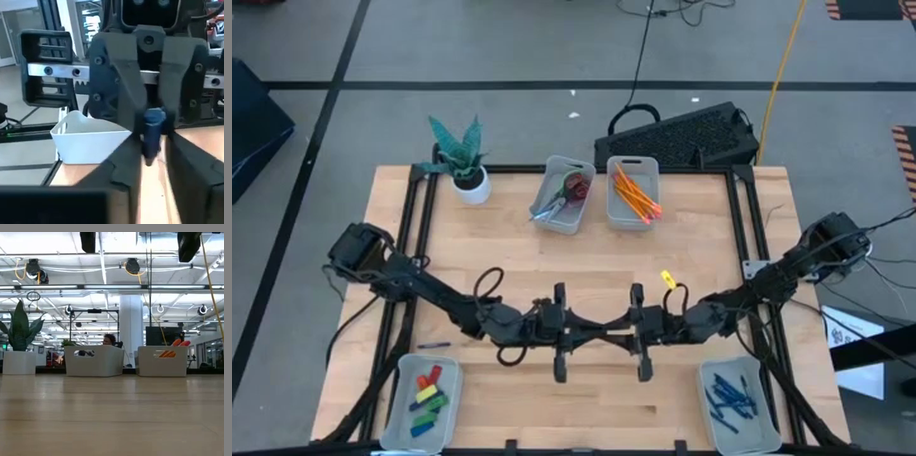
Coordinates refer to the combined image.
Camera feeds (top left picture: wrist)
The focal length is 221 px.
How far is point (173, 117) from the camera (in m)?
0.108
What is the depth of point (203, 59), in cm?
15.5
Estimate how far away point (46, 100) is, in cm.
17.9
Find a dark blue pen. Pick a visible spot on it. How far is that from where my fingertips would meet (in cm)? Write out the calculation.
Where the fingertips would meet: at (152, 140), depth ≈ 10.9 cm
Dark blue pen: at (151, 126), depth ≈ 9.9 cm
Forward = object depth - fingertip depth = 9.9 - 10.9 = -1.0 cm
Right of the fingertips ≈ -0.1 cm
Down from the fingertips ≈ -0.8 cm
Total distance = √(forward² + right² + down²) = √((-1.0)² + (-0.1)² + (-0.8)²) = 1.3 cm
